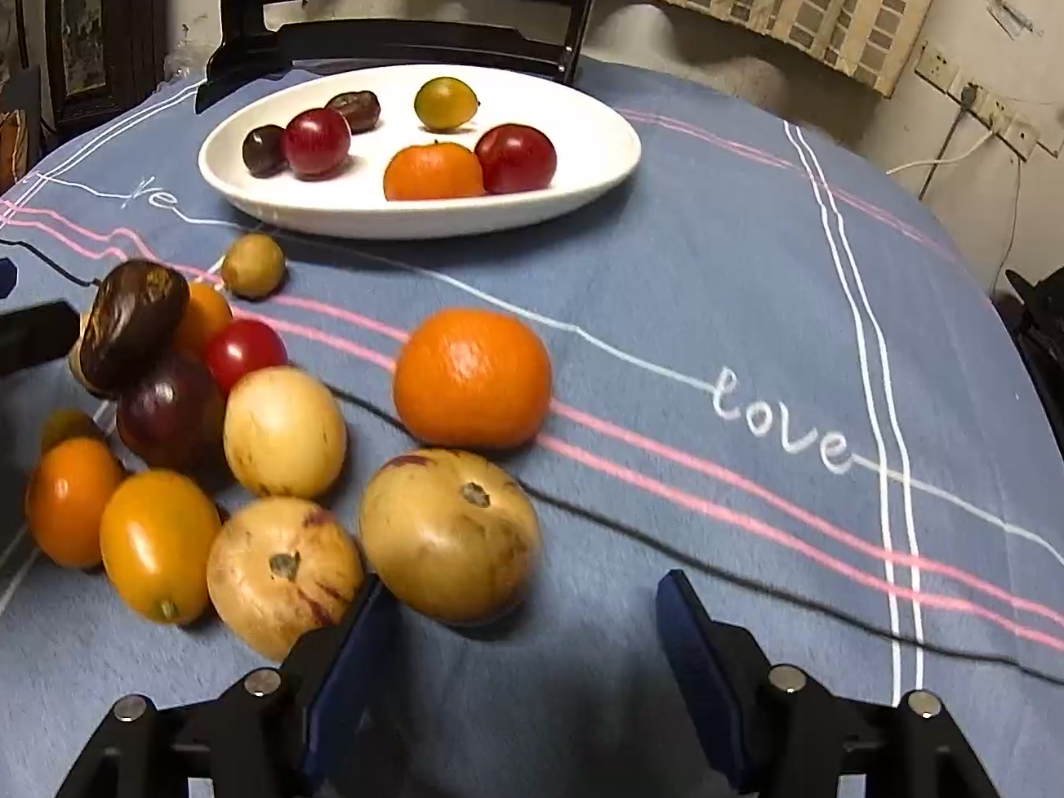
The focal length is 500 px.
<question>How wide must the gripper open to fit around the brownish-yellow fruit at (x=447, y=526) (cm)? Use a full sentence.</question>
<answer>The brownish-yellow fruit at (x=447, y=526) has a width of 4.3 cm.</answer>
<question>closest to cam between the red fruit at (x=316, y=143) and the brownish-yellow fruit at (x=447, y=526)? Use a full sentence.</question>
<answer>Of the red fruit at (x=316, y=143) and the brownish-yellow fruit at (x=447, y=526), nearest the camera position is the brownish-yellow fruit.</answer>
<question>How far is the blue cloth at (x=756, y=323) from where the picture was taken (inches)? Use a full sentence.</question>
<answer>The blue cloth at (x=756, y=323) lies at roughly 8.1 in from the camera.</answer>
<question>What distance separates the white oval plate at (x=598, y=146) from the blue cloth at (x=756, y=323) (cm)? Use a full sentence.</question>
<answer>The blue cloth at (x=756, y=323) lies at a distance from the white oval plate at (x=598, y=146) of about 15.0 cm.</answer>
